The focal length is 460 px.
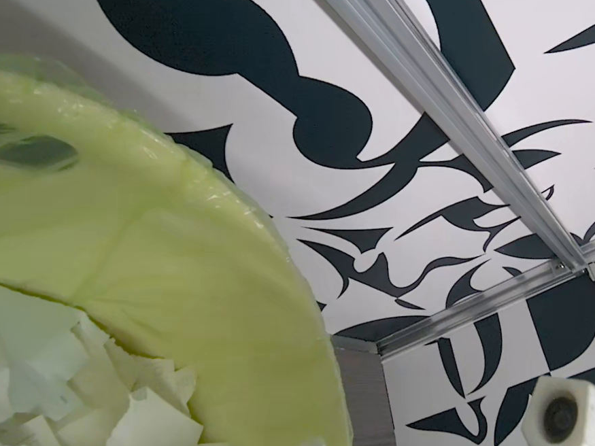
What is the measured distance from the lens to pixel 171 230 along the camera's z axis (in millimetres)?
278

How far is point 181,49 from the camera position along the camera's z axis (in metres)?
0.34

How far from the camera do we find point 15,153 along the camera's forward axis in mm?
233

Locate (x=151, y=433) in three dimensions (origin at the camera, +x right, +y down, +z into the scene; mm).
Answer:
(-75, 111, 290)

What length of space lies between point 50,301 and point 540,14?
14.89 inches

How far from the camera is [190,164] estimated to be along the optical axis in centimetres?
26.2

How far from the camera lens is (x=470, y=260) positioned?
698 mm

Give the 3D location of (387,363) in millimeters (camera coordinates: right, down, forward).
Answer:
(194, 280, 952)

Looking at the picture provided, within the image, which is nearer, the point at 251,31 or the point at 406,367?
the point at 251,31

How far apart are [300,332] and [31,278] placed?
0.15 metres

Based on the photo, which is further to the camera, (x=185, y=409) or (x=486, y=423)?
(x=486, y=423)

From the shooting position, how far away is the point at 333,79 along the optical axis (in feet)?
1.21

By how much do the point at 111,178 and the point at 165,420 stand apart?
0.444ft

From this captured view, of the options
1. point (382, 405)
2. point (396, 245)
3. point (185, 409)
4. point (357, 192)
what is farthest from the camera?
point (382, 405)

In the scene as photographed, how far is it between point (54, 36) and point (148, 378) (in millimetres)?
199

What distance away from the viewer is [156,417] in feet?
0.96

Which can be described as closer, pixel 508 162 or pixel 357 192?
pixel 508 162

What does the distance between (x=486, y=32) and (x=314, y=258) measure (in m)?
0.36

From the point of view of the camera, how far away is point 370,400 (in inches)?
32.54

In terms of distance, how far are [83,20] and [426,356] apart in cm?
77.8

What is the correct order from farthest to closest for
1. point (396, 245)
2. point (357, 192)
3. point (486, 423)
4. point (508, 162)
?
point (486, 423)
point (396, 245)
point (357, 192)
point (508, 162)

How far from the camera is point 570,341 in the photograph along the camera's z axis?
0.70 m

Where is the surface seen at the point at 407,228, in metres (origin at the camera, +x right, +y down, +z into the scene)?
(0.146, 0.007, 0.584)
